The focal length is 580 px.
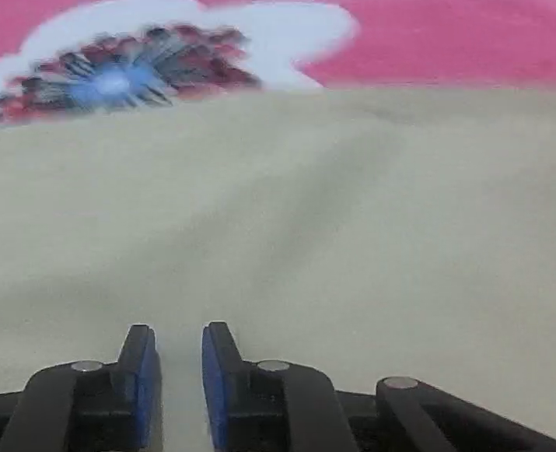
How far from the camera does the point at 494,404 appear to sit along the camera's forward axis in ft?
0.501

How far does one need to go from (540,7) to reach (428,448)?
1.333 feet

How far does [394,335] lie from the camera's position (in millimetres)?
170

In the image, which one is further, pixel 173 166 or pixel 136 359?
pixel 173 166

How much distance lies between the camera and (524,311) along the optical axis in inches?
6.96

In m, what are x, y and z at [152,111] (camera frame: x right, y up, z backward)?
(-0.060, 0.055, -0.272)

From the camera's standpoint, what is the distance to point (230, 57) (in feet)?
1.045

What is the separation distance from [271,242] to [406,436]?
12.6 centimetres

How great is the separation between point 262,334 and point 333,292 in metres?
0.028

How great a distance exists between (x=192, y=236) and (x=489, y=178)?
12.1 cm

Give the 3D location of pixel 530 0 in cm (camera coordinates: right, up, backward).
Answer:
(20.0, 16.7, -39.3)

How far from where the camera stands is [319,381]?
97 mm

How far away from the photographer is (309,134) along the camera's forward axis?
24.7cm

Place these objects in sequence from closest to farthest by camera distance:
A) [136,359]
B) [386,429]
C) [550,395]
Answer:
[386,429], [136,359], [550,395]

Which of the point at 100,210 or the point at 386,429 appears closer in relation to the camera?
the point at 386,429

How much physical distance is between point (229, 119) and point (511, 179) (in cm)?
12.7

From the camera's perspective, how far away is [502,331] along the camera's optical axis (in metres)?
0.172

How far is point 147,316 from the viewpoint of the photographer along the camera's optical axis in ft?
0.571

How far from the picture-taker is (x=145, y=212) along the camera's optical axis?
210 mm

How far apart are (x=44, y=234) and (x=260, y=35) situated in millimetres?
196

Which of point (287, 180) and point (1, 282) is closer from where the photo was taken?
point (1, 282)

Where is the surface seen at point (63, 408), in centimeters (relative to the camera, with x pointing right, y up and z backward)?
(-3.1, -2.7, -7.8)

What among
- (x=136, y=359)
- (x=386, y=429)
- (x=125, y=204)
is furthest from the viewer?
(x=125, y=204)
